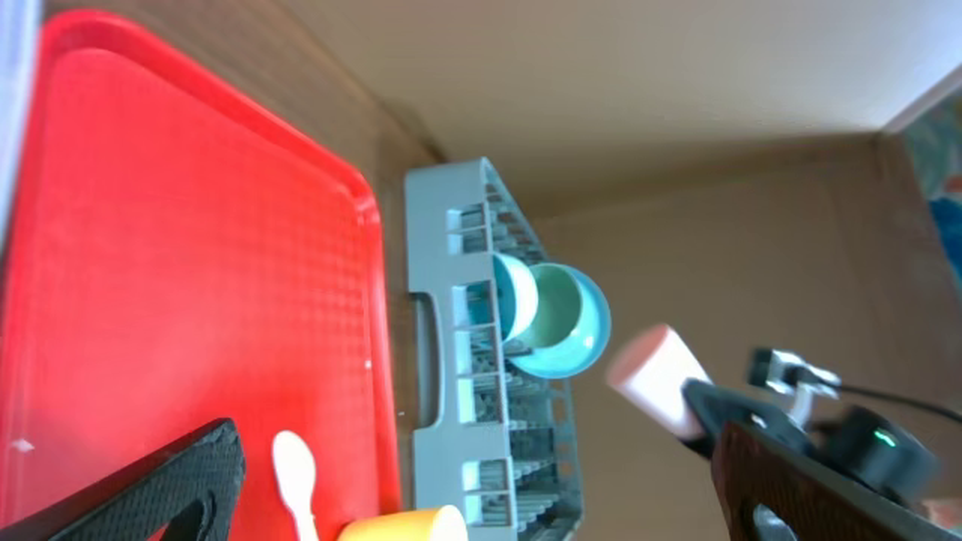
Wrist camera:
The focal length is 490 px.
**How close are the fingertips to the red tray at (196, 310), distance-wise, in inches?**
9.8in.

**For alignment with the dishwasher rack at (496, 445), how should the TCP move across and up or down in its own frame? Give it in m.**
0.015m to the right / 0.296m down.

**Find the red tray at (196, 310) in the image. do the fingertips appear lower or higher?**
Lower.

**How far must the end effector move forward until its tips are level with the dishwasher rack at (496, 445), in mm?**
288mm.

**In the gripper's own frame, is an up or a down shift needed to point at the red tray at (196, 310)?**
Down.

